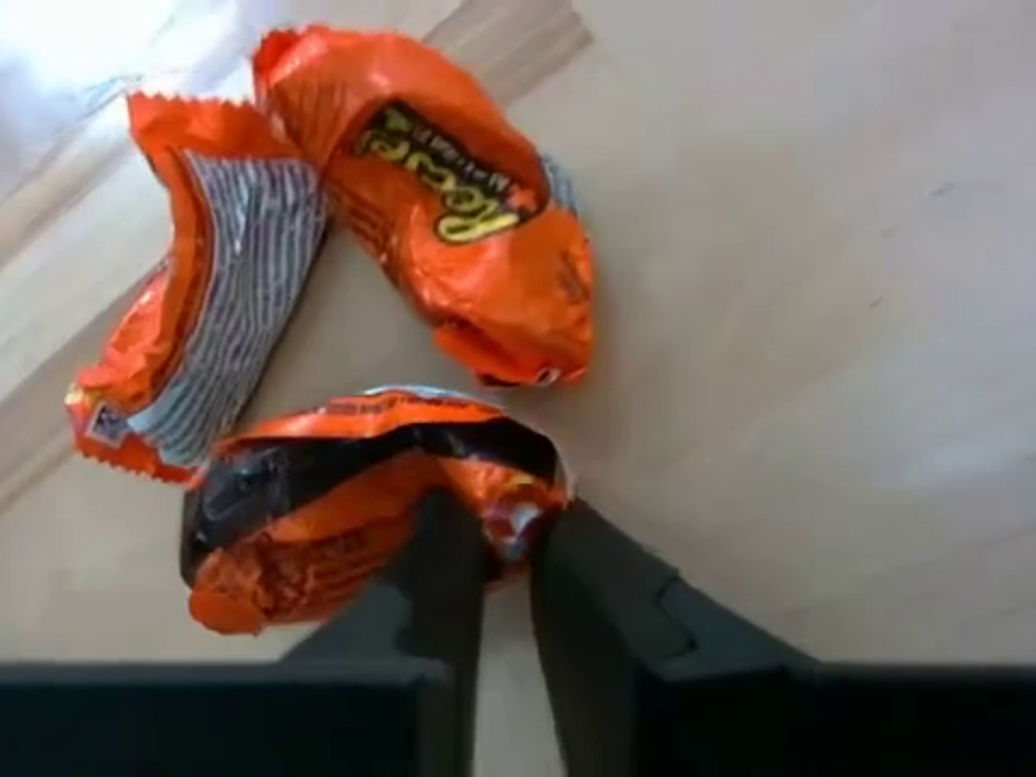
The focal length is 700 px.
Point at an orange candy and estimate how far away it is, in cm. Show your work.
Pixel: (359, 508)
Endpoints: (181, 552), (554, 443)
Size in pixels = √((554 - 181)² + (552 - 443)²) = 389 px
Physical size ≈ 6.2 cm
Distance from the camera = focal length × physical size / size in pixels = 700 × 6.2 / 389 = 11.2 cm
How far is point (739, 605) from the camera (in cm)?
10.6
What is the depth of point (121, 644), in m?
0.152
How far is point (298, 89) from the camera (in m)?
0.105
